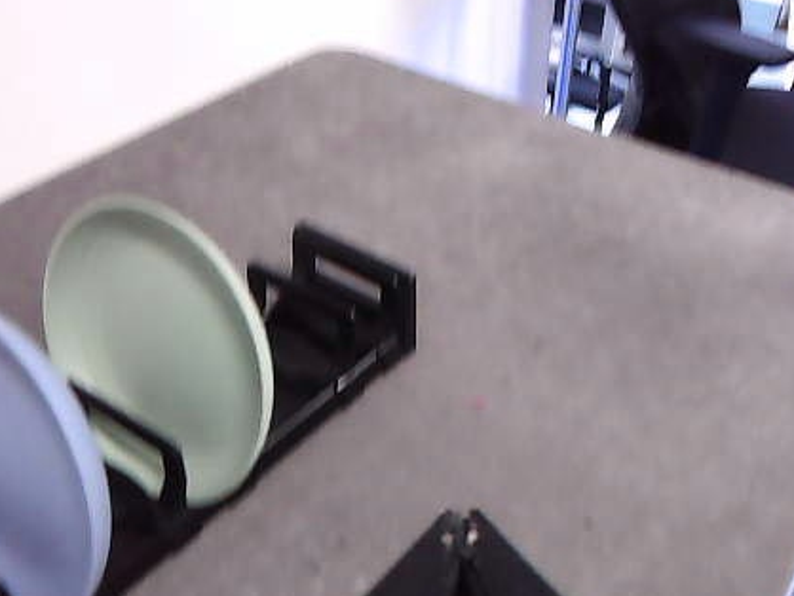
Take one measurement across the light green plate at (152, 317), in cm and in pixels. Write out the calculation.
Actual span ≈ 19.1 cm
Edges: (63, 229), (265, 438)
Span in the image = sqrt((265 - 63)^2 + (438 - 229)^2) = 291 px
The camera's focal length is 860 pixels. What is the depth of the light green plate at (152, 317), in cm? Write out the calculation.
Distance = focal length * actual span / span in the image = 860 * 19.1 / 291 = 56.4 cm
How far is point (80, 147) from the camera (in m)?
0.899
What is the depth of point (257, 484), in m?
0.600
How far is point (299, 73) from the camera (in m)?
1.074
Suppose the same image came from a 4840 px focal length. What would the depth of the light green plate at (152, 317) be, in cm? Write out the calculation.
Distance = focal length * actual span / span in the image = 4840 * 19.1 / 291 = 317.7 cm
